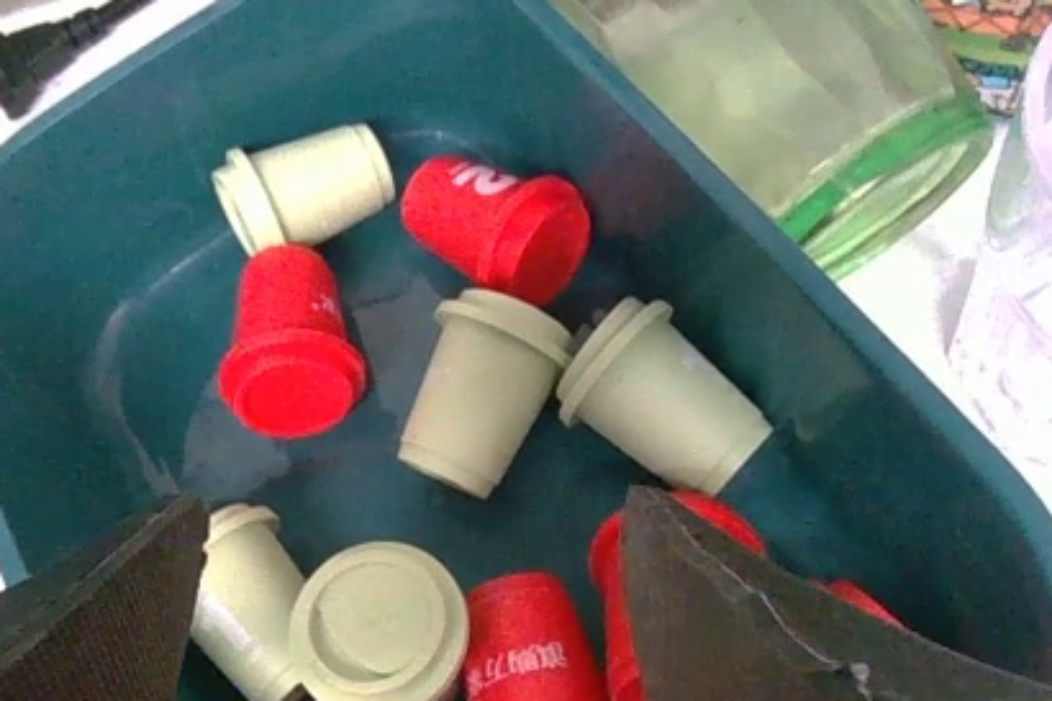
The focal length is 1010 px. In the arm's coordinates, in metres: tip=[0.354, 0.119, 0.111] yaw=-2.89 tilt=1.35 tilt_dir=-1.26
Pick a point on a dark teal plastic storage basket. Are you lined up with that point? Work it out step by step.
Dark teal plastic storage basket: pixel (83, 265)
Going straight down, the gripper lands at: (472, 631)
Gap right in the image ≈ -0.107 m
Gap up in the image ≈ 0.108 m
Image right, in the arm's axes = (cos(yaw), sin(yaw)) = (cos(-2.89), sin(-2.89)) = (-0.969, -0.249)
Image up, in the arm's axes = (-sin(yaw), cos(yaw)) = (0.249, -0.969)
Move = gap right × image right + gap up × image up = -0.107 × (-0.969, -0.249) + 0.108 × (0.249, -0.969) = (0.131, -0.078) m
Target = tip + move = (0.354, 0.119) + (0.131, -0.078) = (0.485, 0.041) m
Distance to move = √(0.131² + (-0.078)²) = 0.152 m
Lined up (within 0.02 m)? 0.152 ≥ 0.02, so no
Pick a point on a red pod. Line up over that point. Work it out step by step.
Red pod: pixel (293, 371)
Going straight down, the gripper lands at: (472, 631)
Gap right in the image ≈ -0.044 m
Gap up in the image ≈ 0.067 m
Image right, in the arm's axes = (cos(yaw), sin(yaw)) = (cos(-2.89), sin(-2.89)) = (-0.969, -0.249)
Image up, in the arm's axes = (-sin(yaw), cos(yaw)) = (0.249, -0.969)
Move = gap right × image right + gap up × image up = -0.044 × (-0.969, -0.249) + 0.067 × (0.249, -0.969) = (0.059, -0.054) m
Target = tip + move = (0.354, 0.119) + (0.059, -0.054) = (0.413, 0.065) m
Distance to move = √(0.059² + (-0.054)²) = 0.080 m
Lined up before the move (within 0.02 m)? 0.080 ≥ 0.02, so no
